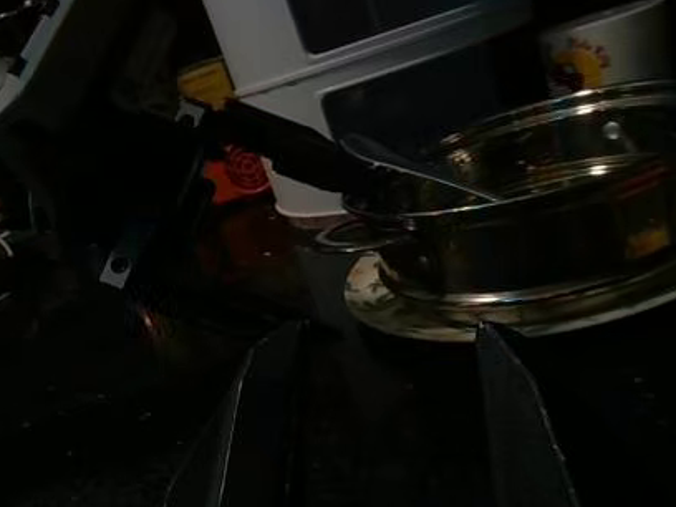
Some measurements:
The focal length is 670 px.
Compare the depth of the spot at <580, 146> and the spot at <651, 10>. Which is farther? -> spot at <651, 10>
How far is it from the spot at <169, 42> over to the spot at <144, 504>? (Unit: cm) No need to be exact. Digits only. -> 16
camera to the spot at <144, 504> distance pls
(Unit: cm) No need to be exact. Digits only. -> 23
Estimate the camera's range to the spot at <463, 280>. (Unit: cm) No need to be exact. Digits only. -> 25
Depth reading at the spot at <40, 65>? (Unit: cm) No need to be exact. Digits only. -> 21
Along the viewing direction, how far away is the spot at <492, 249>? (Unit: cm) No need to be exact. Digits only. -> 24
